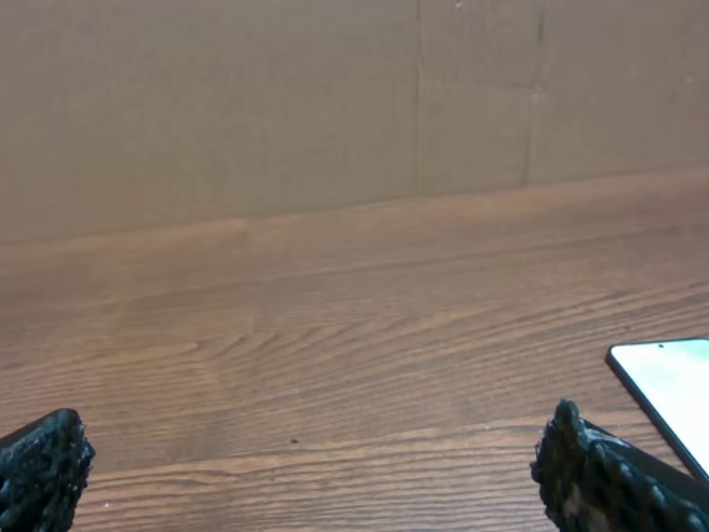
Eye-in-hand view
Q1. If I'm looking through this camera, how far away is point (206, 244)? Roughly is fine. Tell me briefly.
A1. The depth of point (206, 244) is 55 cm.

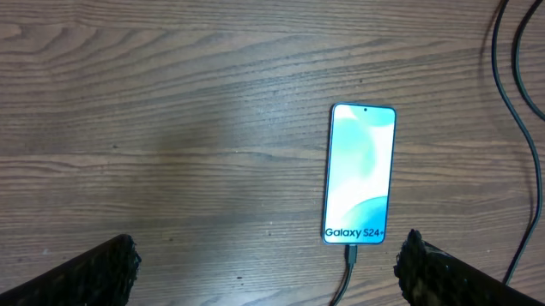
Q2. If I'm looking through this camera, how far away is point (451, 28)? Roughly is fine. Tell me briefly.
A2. The depth of point (451, 28) is 32 cm.

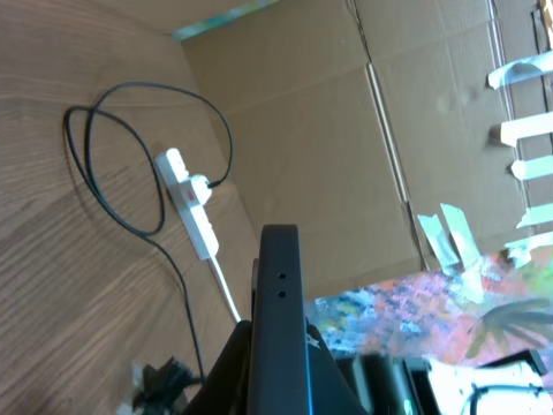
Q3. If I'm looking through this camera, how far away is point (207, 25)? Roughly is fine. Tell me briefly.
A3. The depth of point (207, 25) is 93 cm.

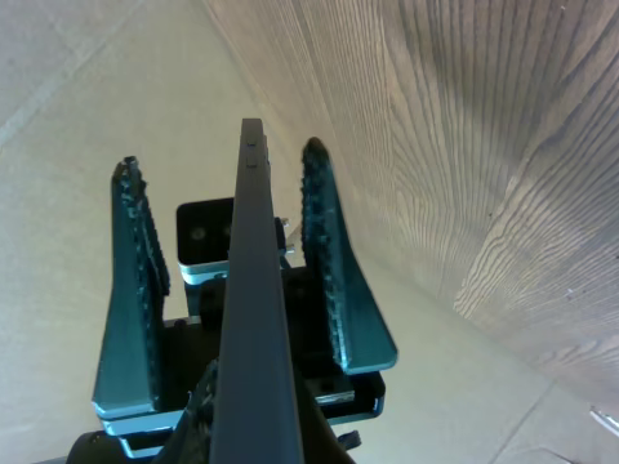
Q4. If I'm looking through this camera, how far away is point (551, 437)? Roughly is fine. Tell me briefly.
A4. The depth of point (551, 437) is 88 cm.

